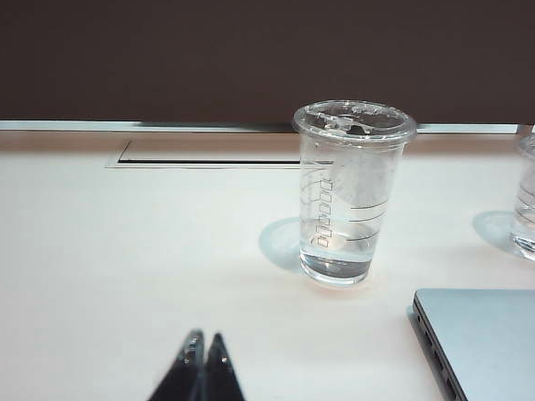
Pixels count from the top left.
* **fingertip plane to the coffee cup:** 0.221 m
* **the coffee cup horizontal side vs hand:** Right
